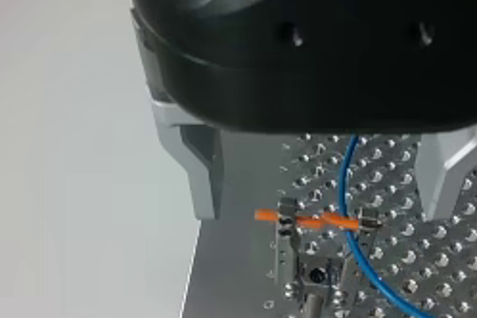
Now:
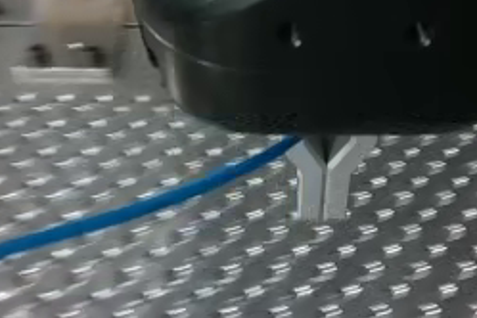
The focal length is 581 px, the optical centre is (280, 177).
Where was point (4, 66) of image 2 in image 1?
hidden
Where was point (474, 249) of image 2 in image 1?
out of view
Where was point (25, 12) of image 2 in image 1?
out of view
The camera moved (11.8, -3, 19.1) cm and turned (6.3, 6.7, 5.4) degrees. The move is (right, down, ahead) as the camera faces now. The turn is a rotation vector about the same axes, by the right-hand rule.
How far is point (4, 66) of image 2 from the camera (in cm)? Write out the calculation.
In image 1: hidden, so can't triangulate
Estimated depth ≈ 32.7 cm
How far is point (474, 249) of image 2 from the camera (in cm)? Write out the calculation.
In image 1: out of view, so can't triangulate
Estimated depth ≈ 25.6 cm
